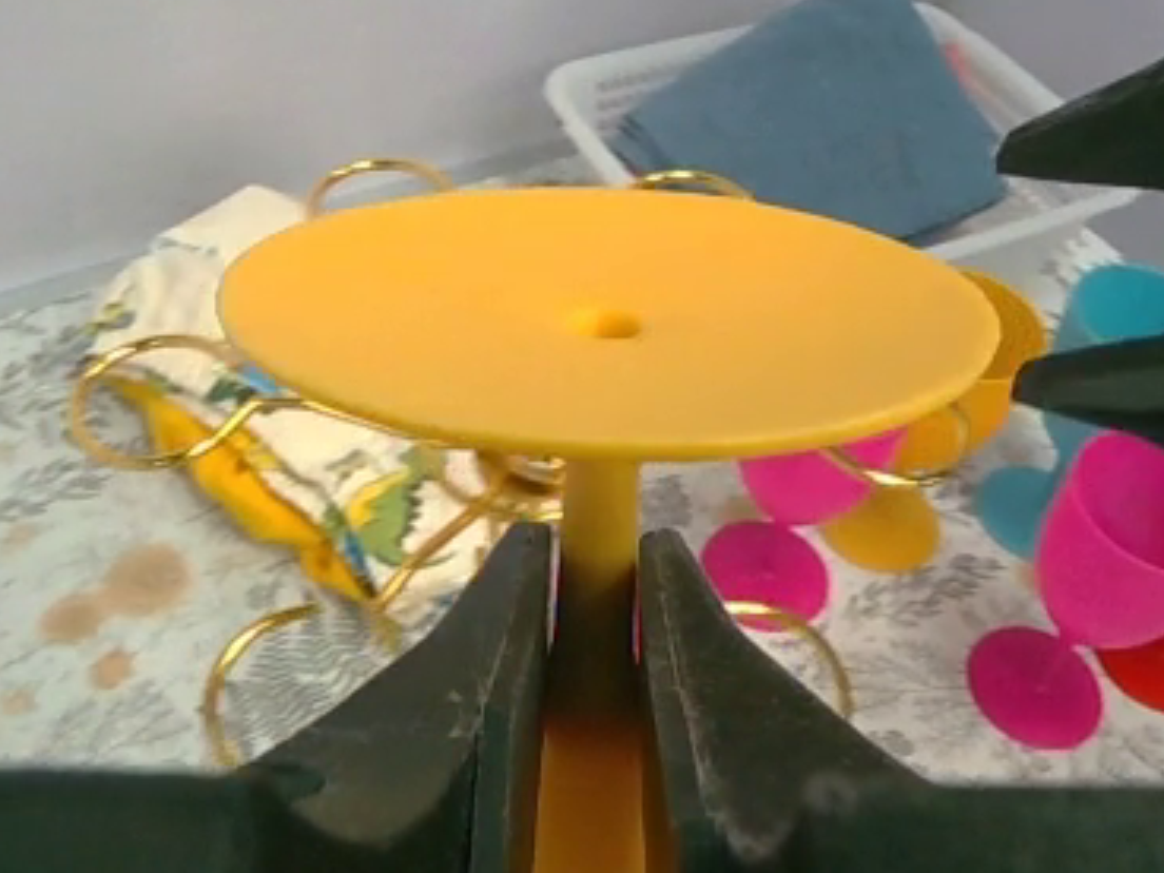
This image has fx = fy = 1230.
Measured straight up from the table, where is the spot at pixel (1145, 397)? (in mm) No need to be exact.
383 millimetres
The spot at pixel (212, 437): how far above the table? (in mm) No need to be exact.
50 millimetres
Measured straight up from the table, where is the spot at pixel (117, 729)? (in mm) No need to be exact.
0 millimetres
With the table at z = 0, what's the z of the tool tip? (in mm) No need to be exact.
440 millimetres
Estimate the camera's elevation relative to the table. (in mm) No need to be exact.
561 millimetres
